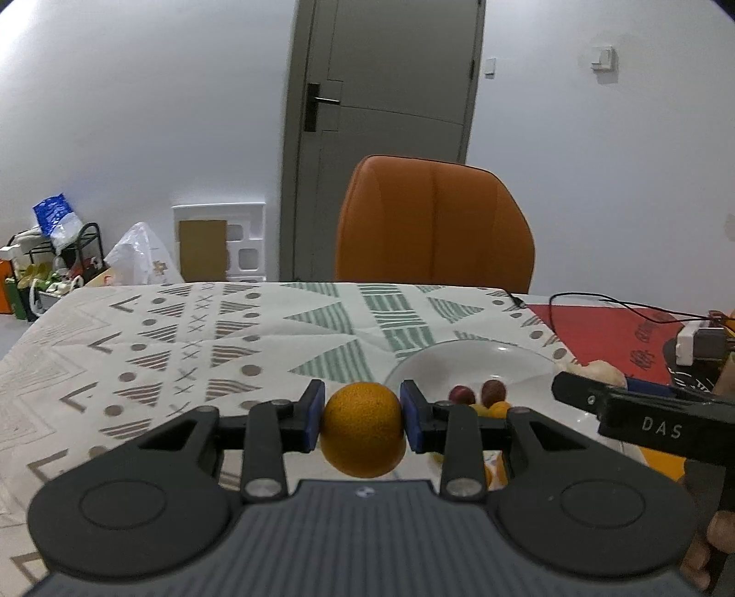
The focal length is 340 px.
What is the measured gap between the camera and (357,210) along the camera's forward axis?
2.010ft

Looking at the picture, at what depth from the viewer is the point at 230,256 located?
1.57 metres

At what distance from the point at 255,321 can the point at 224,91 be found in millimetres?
1393

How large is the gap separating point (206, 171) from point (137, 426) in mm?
1483

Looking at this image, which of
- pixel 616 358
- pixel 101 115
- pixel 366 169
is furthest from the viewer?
pixel 101 115

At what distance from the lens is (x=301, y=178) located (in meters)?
1.49

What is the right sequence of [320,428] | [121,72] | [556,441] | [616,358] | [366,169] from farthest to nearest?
[121,72] > [366,169] > [616,358] > [320,428] > [556,441]

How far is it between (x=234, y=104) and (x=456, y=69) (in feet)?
3.47

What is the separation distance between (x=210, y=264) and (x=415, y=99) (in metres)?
1.26

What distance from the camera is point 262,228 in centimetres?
155.6

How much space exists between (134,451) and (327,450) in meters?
0.07

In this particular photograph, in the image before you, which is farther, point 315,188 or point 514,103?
point 315,188

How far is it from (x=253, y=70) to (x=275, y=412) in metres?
1.61

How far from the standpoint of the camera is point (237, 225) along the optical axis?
151.9 cm

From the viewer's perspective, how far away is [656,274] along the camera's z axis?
63.2cm

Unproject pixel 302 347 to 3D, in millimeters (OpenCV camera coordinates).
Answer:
(-62, 40, 333)

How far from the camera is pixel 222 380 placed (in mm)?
278

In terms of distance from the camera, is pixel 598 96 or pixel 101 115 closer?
pixel 598 96

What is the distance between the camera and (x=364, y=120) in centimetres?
140.3

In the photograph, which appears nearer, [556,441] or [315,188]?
[556,441]

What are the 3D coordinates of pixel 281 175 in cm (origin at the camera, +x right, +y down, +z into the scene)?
(-38.2, -60.8, 146.5)

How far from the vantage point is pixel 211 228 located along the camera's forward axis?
1.47m

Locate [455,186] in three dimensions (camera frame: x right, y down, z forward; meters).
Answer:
(0.207, -0.273, 0.721)
